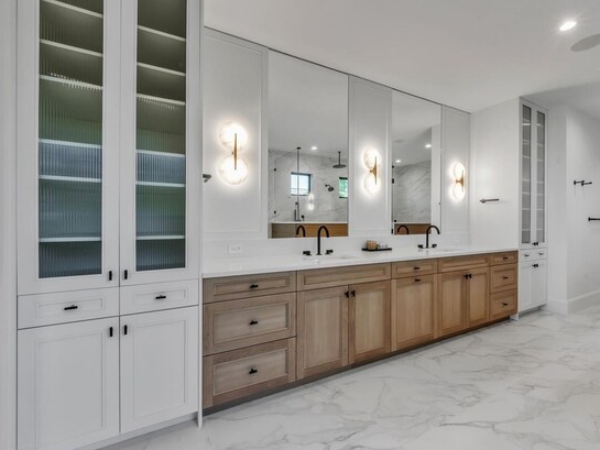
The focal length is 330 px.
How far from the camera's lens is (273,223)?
9.69ft

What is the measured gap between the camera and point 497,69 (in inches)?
128

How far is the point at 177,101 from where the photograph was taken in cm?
197

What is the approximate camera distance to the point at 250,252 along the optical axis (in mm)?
2834

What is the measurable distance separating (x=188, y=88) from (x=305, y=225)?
158 cm

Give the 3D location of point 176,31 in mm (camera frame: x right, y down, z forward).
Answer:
(-706, -1119, 1951)

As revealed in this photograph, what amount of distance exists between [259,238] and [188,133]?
1.17m

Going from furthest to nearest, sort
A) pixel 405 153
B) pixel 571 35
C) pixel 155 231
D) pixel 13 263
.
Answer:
1. pixel 405 153
2. pixel 571 35
3. pixel 155 231
4. pixel 13 263

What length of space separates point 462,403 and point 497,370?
712 mm

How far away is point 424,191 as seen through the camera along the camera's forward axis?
401 cm

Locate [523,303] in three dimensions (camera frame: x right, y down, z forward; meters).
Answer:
(2.79, 0.98, 3.93)

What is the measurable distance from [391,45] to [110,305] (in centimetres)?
286

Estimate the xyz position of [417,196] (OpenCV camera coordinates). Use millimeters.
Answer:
(1449, -349, 3940)

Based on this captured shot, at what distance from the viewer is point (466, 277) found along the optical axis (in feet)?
10.9

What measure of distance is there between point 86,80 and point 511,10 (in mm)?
2821

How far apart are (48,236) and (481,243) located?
453 centimetres

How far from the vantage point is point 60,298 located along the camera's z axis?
1.66 metres

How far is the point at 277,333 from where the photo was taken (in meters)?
2.23

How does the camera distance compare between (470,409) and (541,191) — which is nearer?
(470,409)

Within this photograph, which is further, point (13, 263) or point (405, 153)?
point (405, 153)

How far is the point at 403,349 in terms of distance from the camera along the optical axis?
2.92 metres

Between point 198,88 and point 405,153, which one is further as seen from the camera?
point 405,153

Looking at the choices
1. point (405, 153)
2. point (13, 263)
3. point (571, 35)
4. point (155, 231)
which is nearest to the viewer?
point (13, 263)
